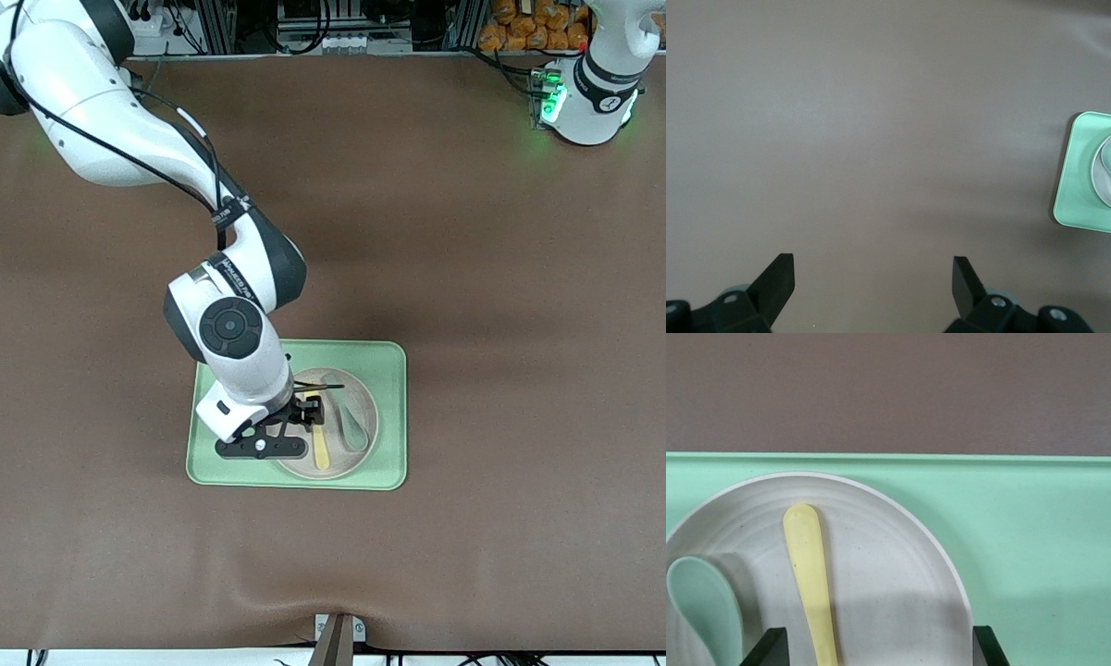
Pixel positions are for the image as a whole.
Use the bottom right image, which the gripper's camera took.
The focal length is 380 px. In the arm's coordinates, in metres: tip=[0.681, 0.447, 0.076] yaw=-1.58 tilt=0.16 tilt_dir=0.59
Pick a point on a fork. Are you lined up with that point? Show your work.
Fork: pixel (817, 607)
Spot straight below the gripper: (897, 599)
Error right in the picture ~ -0.048 m
Error up in the picture ~ -0.003 m
Picture right, in the arm's axes = (cos(yaw), sin(yaw)) = (cos(-1.58), sin(-1.58)) = (-0.009, -1.000)
Picture up, in the arm's axes = (-sin(yaw), cos(yaw)) = (1.000, -0.009)
Move = error right * picture right + error up * picture up = -0.048 * (-0.009, -1.000) + (-0.003) * (1.000, -0.009) = (-0.003, 0.048) m
New position = tip + move = (0.681, 0.447) + (-0.003, 0.048) = (0.678, 0.495) m
Distance to move = sqrt((-0.003)**2 + 0.048**2) = 0.048 m
Lined up (within 0.02 m)? 0.048 >= 0.02, so no
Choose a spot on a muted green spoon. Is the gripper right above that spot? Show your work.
Muted green spoon: pixel (705, 607)
Spot straight below the gripper: (897, 599)
Error right in the picture ~ -0.116 m
Error up in the picture ~ -0.003 m
Picture right, in the arm's axes = (cos(yaw), sin(yaw)) = (cos(-1.58), sin(-1.58)) = (-0.009, -1.000)
Picture up, in the arm's axes = (-sin(yaw), cos(yaw)) = (1.000, -0.009)
Move = error right * picture right + error up * picture up = -0.116 * (-0.009, -1.000) + (-0.003) * (1.000, -0.009) = (-0.002, 0.116) m
New position = tip + move = (0.681, 0.447) + (-0.002, 0.116) = (0.679, 0.563) m
Distance to move = sqrt((-0.002)**2 + 0.116**2) = 0.116 m
Lined up (within 0.02 m)? 0.116 >= 0.02, so no
